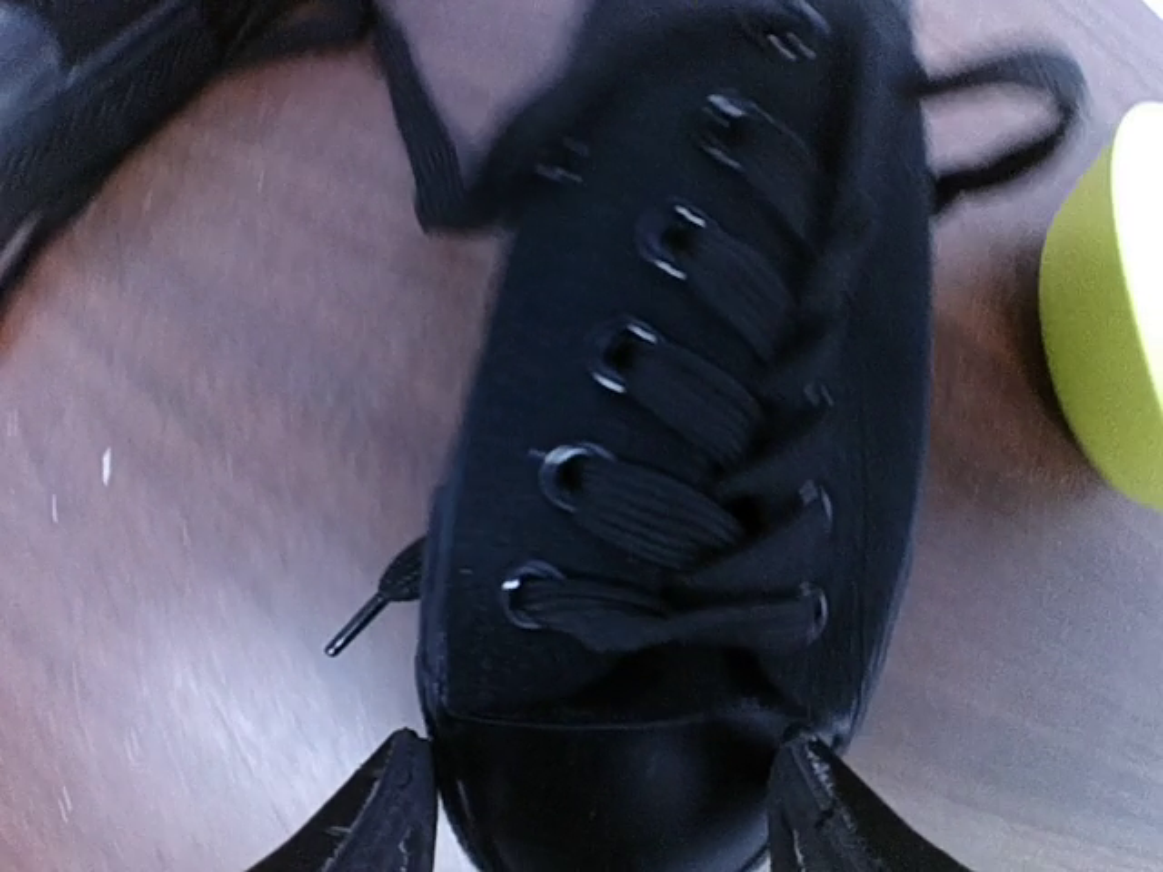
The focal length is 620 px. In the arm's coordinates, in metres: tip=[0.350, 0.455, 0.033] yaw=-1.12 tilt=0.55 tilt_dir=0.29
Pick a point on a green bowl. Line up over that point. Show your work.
Green bowl: at (1100, 298)
Going straight down, the gripper lands at: (600, 761)
Error right in the image: about 0.108 m
Error up in the image: about 0.080 m
Image right, in the arm's axes = (cos(yaw), sin(yaw)) = (cos(-1.12), sin(-1.12)) = (0.436, -0.900)
Image up, in the arm's axes = (-sin(yaw), cos(yaw)) = (0.900, 0.436)
Move = error right * image right + error up * image up = 0.108 * (0.436, -0.900) + 0.080 * (0.900, 0.436) = (0.119, -0.062) m
Target = tip + move = (0.350, 0.455) + (0.119, -0.062) = (0.469, 0.393) m
Distance to move = sqrt(0.119^2 + (-0.062)^2) = 0.134 m
Lined up to begin with (within 0.02 m)? 0.134 >= 0.02, so no
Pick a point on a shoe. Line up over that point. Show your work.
Shoe: at (148, 44)
Going straight down, the gripper lands at: (600, 761)
Error right in the image: about -0.108 m
Error up in the image: about 0.152 m
Image right, in the arm's axes = (cos(yaw), sin(yaw)) = (cos(-1.12), sin(-1.12)) = (0.436, -0.900)
Image up, in the arm's axes = (-sin(yaw), cos(yaw)) = (0.900, 0.436)
Move = error right * image right + error up * image up = -0.108 * (0.436, -0.900) + 0.152 * (0.900, 0.436) = (0.090, 0.163) m
Target = tip + move = (0.350, 0.455) + (0.090, 0.163) = (0.440, 0.618) m
Distance to move = sqrt(0.090^2 + 0.163^2) = 0.186 m
Lined up to begin with (within 0.02 m)? 0.186 >= 0.02, so no
